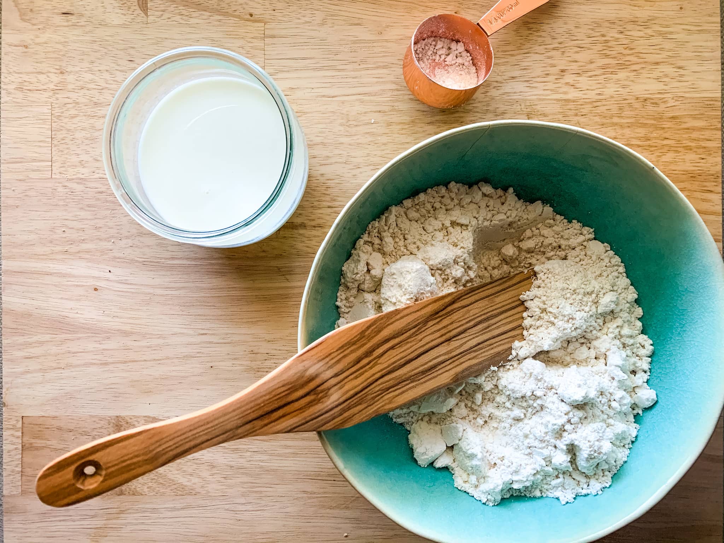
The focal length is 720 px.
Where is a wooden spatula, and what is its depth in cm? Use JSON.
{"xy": [318, 387], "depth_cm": 36.6}
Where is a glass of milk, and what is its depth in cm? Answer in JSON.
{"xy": [204, 148], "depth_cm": 39.6}
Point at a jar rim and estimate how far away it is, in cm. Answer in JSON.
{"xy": [118, 110], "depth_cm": 39.1}
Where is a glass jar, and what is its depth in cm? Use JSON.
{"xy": [140, 111], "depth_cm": 40.5}
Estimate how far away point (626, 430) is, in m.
0.40
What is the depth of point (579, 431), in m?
0.39
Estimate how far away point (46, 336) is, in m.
0.43
